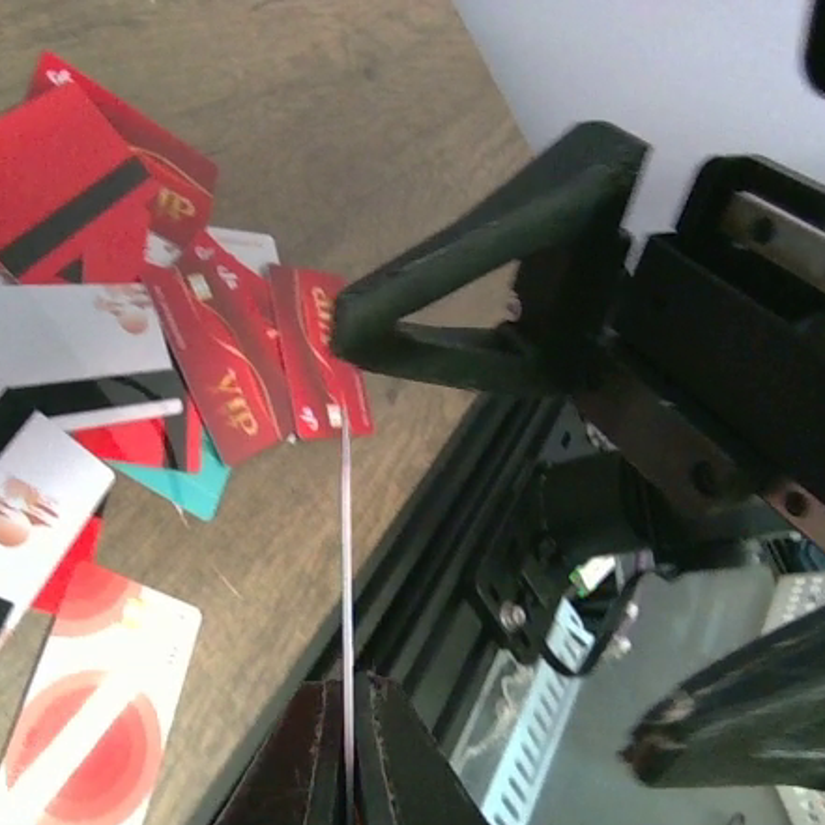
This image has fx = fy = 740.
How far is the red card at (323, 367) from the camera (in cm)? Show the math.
Real span ≈ 8.5 cm
Edge pixels: (306, 270), (335, 435)
Span in the image = sqrt((335 - 306)^2 + (435 - 270)^2) = 168 px
Distance = focal length * real span / span in the image = 740 * 8.5 / 168 = 37.4 cm
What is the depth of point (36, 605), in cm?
24.1
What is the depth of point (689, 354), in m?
0.167
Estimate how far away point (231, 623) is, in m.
0.293
